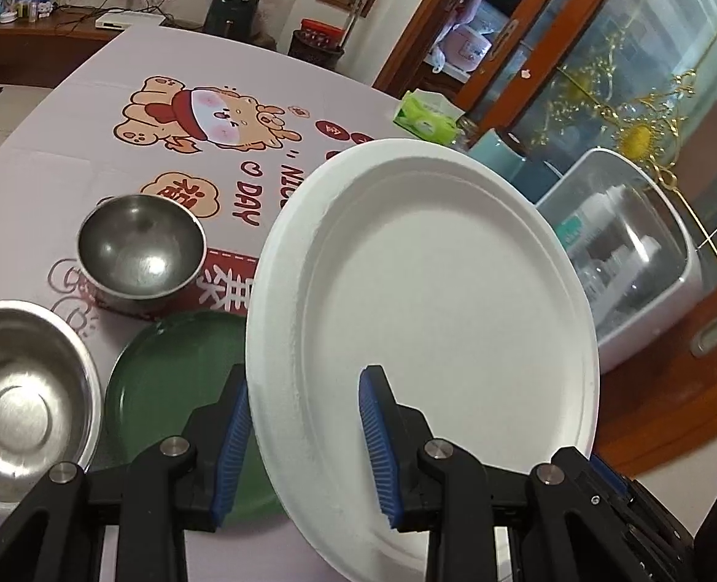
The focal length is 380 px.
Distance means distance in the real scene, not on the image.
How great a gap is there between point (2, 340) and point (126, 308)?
4.37 inches

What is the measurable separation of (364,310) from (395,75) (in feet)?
5.25

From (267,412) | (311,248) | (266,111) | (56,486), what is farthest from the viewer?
(266,111)

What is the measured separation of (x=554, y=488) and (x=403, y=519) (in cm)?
3.6

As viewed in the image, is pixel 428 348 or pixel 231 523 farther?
pixel 231 523

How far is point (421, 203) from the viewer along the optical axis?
7.45 inches

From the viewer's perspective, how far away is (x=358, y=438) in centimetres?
13.4

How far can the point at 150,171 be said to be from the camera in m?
0.38

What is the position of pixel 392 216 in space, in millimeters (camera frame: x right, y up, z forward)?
(17, 35, 178)

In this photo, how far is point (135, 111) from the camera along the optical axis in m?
0.43

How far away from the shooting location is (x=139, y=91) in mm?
455

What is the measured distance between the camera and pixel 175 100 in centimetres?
47.9

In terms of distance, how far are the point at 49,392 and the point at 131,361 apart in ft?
0.25

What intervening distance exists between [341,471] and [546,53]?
95.1cm

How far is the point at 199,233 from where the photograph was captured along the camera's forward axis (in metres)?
0.30

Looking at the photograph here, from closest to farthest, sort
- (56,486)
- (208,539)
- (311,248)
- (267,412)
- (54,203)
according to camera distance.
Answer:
1. (56,486)
2. (267,412)
3. (311,248)
4. (208,539)
5. (54,203)

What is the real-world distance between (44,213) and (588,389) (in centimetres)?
49.5

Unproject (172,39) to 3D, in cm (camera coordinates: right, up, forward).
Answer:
(-37.1, 53.5, 59.6)

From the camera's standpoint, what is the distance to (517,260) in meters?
0.22

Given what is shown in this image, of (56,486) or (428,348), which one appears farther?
(428,348)

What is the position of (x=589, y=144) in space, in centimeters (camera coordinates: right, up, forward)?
(49.2, 29.4, 63.8)

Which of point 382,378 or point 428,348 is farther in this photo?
point 428,348

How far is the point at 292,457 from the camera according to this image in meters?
0.11
